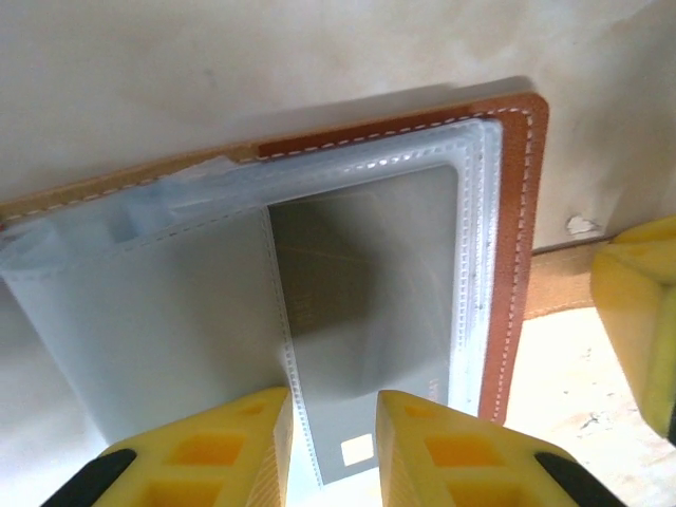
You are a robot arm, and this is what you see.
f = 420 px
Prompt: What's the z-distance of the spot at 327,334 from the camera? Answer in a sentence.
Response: The spot at 327,334 appears at a camera distance of 3.4 inches.

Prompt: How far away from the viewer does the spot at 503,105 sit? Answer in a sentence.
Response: Measured from the camera, the spot at 503,105 is 3.2 inches away.

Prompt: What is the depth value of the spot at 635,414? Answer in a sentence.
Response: The camera sees the spot at 635,414 at a depth of 6.3 inches.

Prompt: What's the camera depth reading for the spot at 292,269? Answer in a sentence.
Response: In camera coordinates, the spot at 292,269 has a depth of 3.0 inches.

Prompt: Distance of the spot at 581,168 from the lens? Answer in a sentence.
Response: The spot at 581,168 lies at roughly 3.8 inches from the camera.

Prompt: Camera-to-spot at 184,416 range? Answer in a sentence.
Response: The camera is separated from the spot at 184,416 by 3.4 inches.

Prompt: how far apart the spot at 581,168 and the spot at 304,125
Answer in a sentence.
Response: The spot at 581,168 and the spot at 304,125 sit about 2.6 inches from each other.

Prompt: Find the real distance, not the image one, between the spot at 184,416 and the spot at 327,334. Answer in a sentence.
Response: The actual distance between the spot at 184,416 and the spot at 327,334 is close to 1.4 inches.

